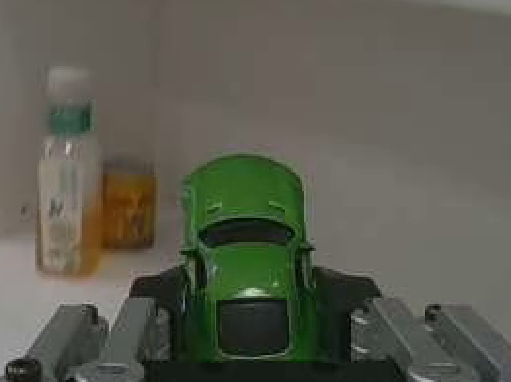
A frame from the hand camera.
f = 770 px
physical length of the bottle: 21 cm.
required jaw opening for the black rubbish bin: Not visible.
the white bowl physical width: Not visible.
